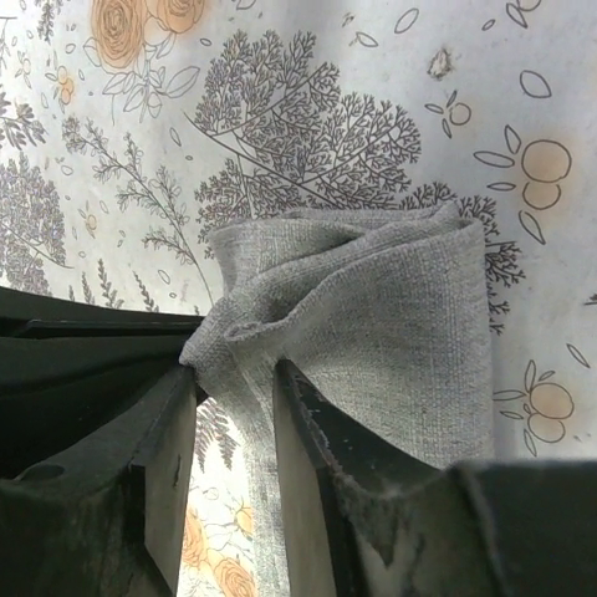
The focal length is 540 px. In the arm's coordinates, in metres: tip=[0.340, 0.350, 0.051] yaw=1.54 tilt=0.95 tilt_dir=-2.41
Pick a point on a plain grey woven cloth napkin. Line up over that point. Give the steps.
Plain grey woven cloth napkin: pixel (353, 299)
Spot straight below the gripper: (233, 370)
Gap right in the picture ≈ 0.029 m
Gap up in the picture ≈ 0.023 m
Picture right, in the arm's axes = (cos(yaw), sin(yaw)) = (cos(1.54), sin(1.54)) = (0.031, 1.000)
Picture up, in the arm's axes = (-sin(yaw), cos(yaw)) = (-1.000, 0.031)
Move = gap right × picture right + gap up × picture up = 0.029 × (0.031, 1.000) + 0.023 × (-1.000, 0.031) = (-0.022, 0.030) m
Goal = tip + move = (0.340, 0.350) + (-0.022, 0.030) = (0.318, 0.380) m
Distance to move = √((-0.022)² + 0.030²) = 0.037 m
Lined up before moving (within 0.02 m)? 0.037 ≥ 0.02, so no
